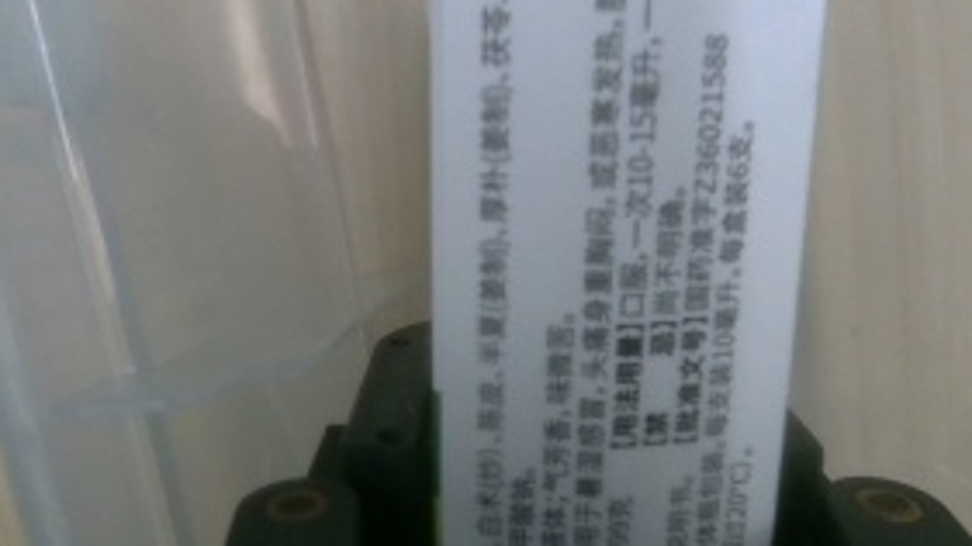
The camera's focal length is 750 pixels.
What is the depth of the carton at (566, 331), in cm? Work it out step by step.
Actual size ≈ 3.0 cm
Endpoints: (437, 331), (793, 331)
Size in pixels = 793 − 437 = 356 px
Depth = focal length × actual size ÷ size in pixels = 750 × 3.0 ÷ 356 = 6.3 cm
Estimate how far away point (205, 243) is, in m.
0.16
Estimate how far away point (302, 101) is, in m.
0.15
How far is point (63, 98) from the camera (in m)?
0.15
